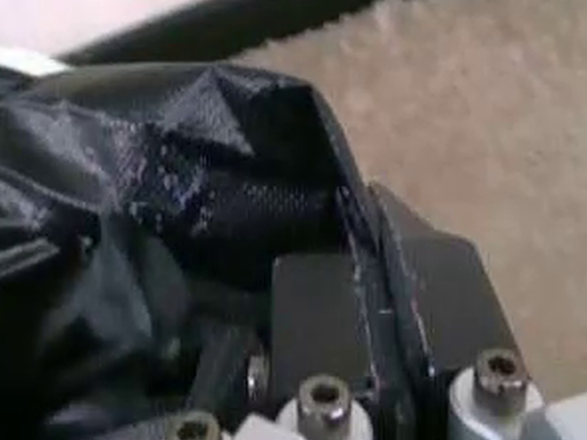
Point (474, 211) lies at roughly 17.6 inches from the camera.
Looking through the camera, point (221, 0) is about 20.2 inches away.
Measured from the camera, the farther of point (133, 10) and point (385, 236) is point (133, 10).
Point (526, 224) is at a depth of 17.1 inches.
Measured from the camera, point (506, 78) is 18.6 inches away.
Seen from the camera, point (30, 26) lies at a depth of 20.5 inches.
